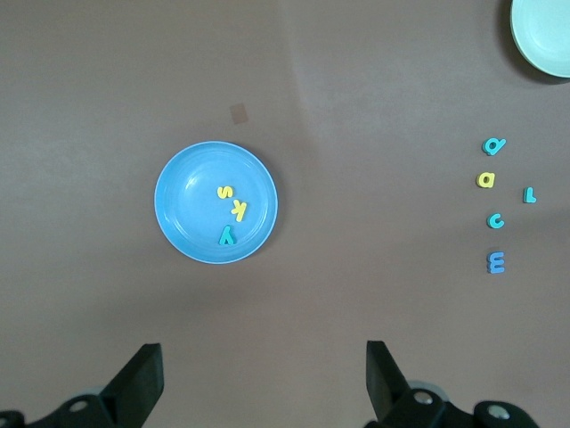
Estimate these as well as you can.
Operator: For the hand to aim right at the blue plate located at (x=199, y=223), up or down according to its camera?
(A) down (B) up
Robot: (B) up
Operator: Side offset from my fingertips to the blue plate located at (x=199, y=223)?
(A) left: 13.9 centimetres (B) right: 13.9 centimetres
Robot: (A) left: 13.9 centimetres
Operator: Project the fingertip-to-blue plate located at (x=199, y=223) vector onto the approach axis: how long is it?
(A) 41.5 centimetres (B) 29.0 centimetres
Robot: (A) 41.5 centimetres
